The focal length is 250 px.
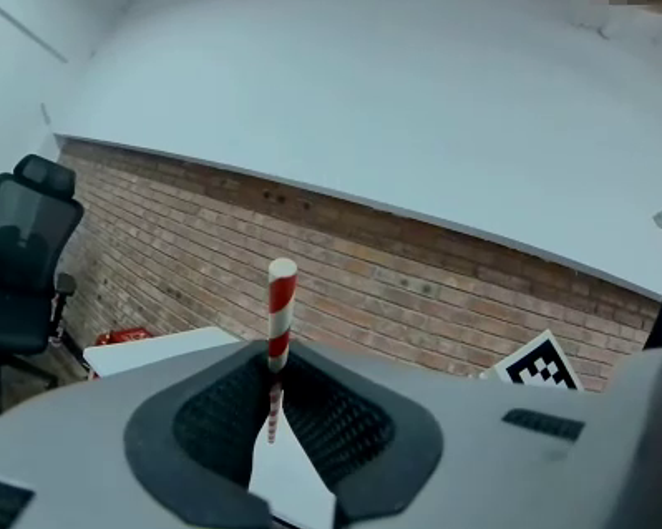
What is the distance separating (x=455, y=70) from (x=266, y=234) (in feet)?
3.57

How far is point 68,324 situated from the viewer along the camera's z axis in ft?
3.90

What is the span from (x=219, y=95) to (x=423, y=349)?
1.46 metres

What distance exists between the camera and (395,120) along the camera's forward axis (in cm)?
86.9

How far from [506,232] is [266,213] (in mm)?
938

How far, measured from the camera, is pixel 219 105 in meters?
0.98

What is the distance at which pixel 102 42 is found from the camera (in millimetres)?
1250

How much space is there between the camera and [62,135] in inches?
47.54

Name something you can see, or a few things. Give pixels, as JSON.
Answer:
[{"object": "straw", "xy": [276, 304]}]

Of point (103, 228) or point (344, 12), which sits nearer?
point (344, 12)

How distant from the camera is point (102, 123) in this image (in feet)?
3.66

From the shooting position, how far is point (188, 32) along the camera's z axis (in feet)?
3.51

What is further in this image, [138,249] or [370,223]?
[138,249]

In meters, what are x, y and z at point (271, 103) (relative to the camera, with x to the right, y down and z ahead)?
(-0.243, -0.711, 0.941)

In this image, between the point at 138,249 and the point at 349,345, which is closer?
the point at 349,345

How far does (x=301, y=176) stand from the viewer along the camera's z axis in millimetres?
904

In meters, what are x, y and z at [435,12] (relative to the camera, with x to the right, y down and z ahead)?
(0.602, -1.193, 0.862)

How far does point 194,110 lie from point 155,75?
61.3cm
